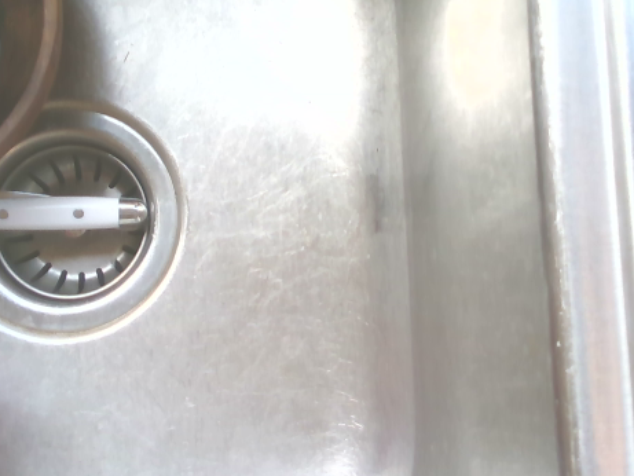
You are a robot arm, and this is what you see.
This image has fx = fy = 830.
Tell me: the point at (183, 224) or the point at (625, 402), which is nearer the camera?
the point at (625, 402)
Quick one: depth of the point at (6, 385) in meters? No need to be exact.
0.41 m
What's the as-the-crow-flies distance from the point at (343, 15) to the point at (304, 403) in meters? No need to be exact.
0.20 m
Tell me the distance between the point at (183, 224) and the point at (161, 373). (Unit: meters) No need to be exact.
0.07 m
How far does the camera sit from the point at (343, 15) in meters? No need to be exact.
0.42 m
The point at (377, 116) from the point at (6, 385), distance in meters? No need to be exact.
0.23 m
What's the camera's distance to the point at (377, 116) in meters? No need to be exact.
0.42 m
